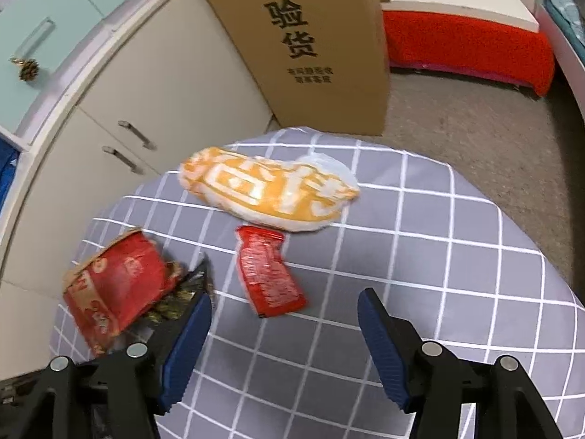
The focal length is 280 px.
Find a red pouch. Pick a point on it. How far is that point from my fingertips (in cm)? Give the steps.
Where the fingertips would meet: pixel (287, 299), depth ≈ 12.9 cm
Red pouch: pixel (269, 276), depth ≈ 18.6 cm
Forward = object depth − fingertip depth = 18.6 − 12.9 = 5.7 cm
Right of the fingertips ≈ -1.1 cm
Down from the fingertips ≈ 0.0 cm
Total distance = √(forward² + right² + down²) = √(5.7² + (-1.1)² + 0.0²) = 5.8 cm
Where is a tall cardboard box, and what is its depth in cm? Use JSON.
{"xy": [306, 30], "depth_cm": 68.3}
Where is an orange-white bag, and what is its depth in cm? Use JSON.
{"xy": [269, 188], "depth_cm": 18.5}
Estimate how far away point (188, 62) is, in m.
0.677
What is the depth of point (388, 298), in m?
0.168
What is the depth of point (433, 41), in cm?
84.4
